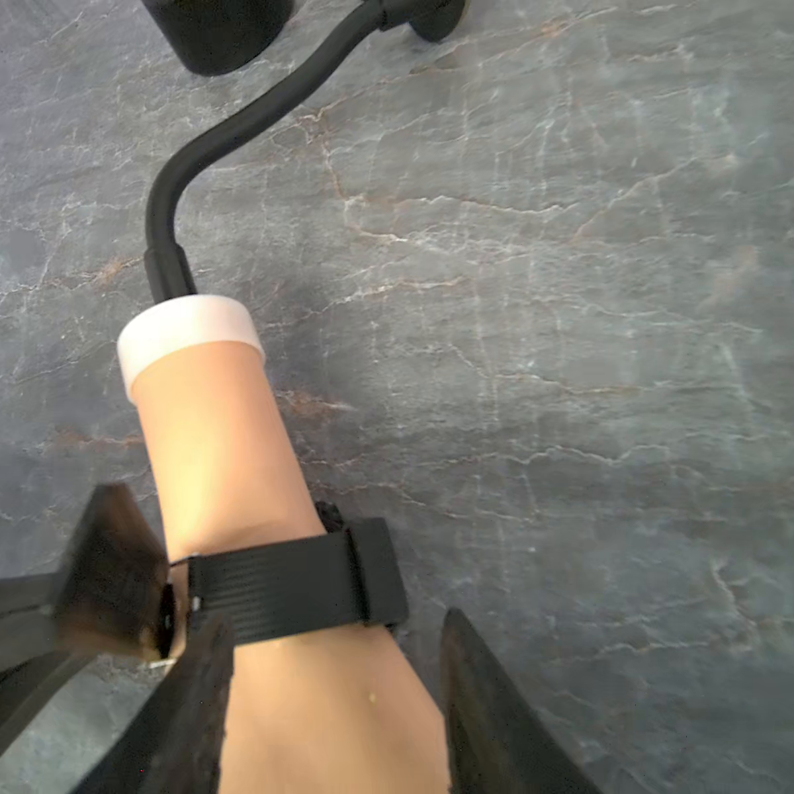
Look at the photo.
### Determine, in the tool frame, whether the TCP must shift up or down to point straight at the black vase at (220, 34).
The gripper should go up.

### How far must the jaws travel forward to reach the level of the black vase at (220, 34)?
I'd say 280 mm.

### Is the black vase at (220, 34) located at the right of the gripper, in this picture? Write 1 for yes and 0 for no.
0

